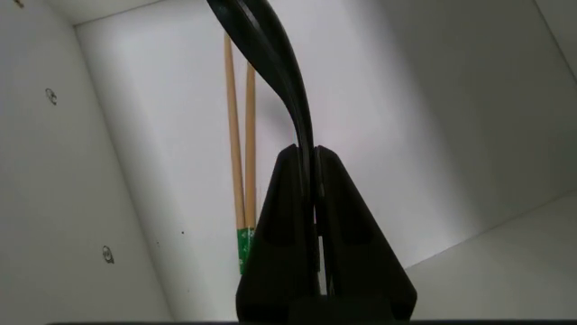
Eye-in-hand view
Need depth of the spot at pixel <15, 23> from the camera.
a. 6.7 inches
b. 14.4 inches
a.
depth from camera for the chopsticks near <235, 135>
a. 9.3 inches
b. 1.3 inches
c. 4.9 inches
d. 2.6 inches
a.
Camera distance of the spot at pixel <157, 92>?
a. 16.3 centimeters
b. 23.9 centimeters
b.
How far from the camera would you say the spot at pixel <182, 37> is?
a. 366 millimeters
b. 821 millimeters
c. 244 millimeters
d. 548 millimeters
c.
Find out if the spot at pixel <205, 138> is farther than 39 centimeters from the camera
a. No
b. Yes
a.
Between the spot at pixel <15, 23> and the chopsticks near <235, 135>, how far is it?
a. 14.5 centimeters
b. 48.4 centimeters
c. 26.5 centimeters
a.
